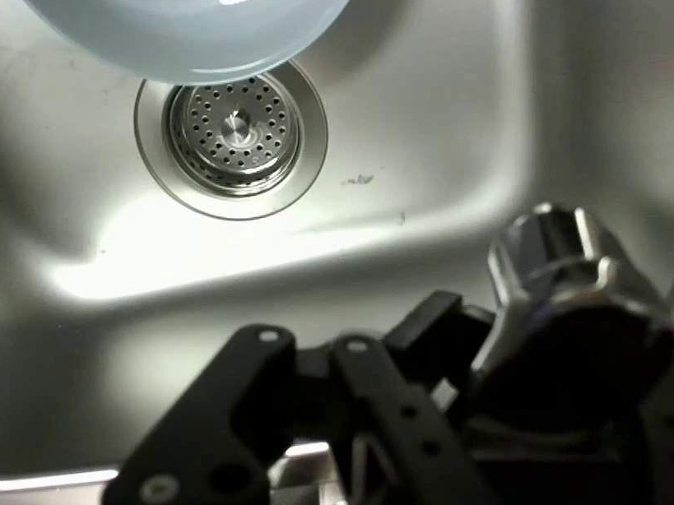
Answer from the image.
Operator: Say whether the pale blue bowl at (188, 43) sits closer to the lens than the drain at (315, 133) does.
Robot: yes
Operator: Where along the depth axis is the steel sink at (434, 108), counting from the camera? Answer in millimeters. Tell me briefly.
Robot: The camera sees the steel sink at (434, 108) at a depth of 392 mm.
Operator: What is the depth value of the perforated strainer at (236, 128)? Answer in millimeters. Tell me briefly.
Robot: The perforated strainer at (236, 128) appears at a camera distance of 396 mm.
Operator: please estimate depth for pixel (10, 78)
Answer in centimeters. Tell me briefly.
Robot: The z-distance from the camera to pixel (10, 78) is 37.8 cm.
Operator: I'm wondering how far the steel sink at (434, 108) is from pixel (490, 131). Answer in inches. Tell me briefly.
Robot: Straight-line distance, pixel (490, 131) to the steel sink at (434, 108): 1.6 in.
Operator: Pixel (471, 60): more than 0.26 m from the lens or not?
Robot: yes
